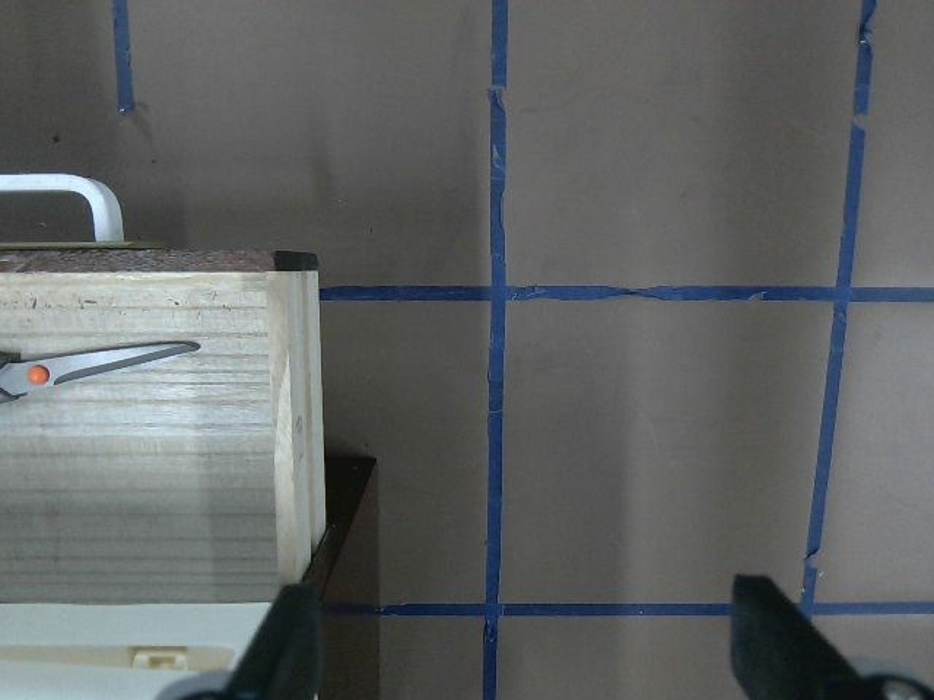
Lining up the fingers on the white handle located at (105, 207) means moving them 22 cm left and 11 cm up.
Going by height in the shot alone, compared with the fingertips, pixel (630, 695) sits lower.
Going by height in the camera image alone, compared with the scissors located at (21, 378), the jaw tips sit lower.
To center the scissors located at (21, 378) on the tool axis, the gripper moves 25 cm left and 2 cm up.
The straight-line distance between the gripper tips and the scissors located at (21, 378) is 32 cm.
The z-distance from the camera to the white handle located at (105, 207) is 38 cm.
